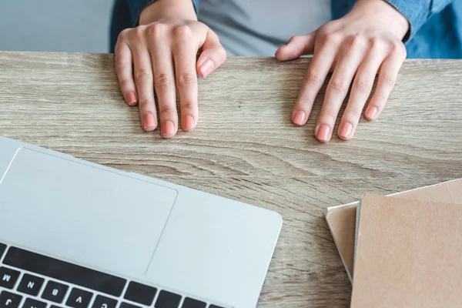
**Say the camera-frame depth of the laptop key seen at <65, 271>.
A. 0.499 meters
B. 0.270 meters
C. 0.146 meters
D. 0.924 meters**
A

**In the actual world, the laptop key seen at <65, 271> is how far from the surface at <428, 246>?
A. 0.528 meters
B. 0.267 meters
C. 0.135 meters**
B

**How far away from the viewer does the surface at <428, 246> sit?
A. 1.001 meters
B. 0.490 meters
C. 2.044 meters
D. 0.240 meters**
B

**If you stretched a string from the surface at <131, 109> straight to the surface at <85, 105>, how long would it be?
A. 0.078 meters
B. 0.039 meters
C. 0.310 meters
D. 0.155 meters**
B

